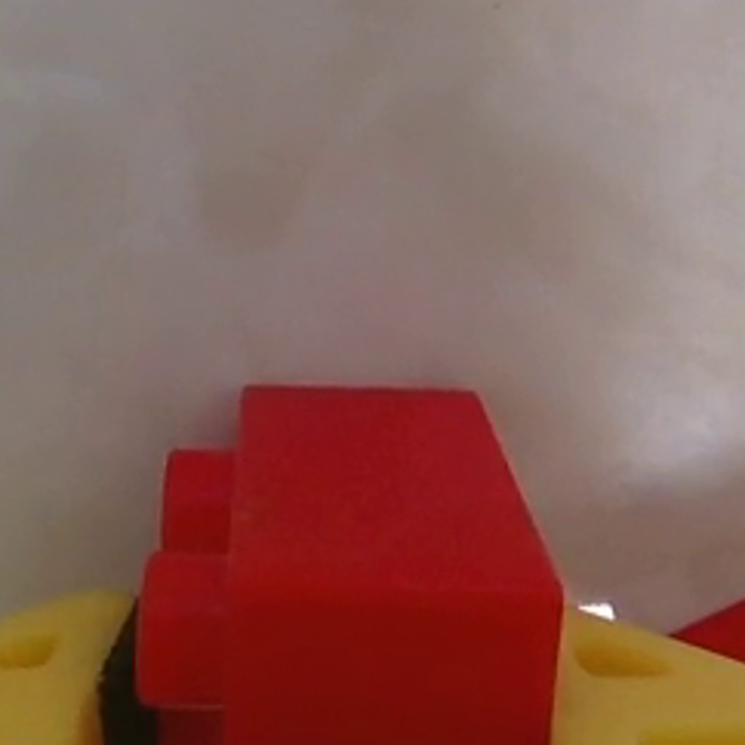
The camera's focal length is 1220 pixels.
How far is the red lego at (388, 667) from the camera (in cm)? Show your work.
Physical span ≈ 2.4 cm
Edges: (138, 661), (554, 671)
Apparent span = √((554 - 138)² + (671 - 661)²) = 416 px
Depth = focal length · physical span / apparent span = 1220 · 2.4 / 416 = 7.0 cm
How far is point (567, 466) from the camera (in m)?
0.100
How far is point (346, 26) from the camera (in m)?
0.092
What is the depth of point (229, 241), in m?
0.095
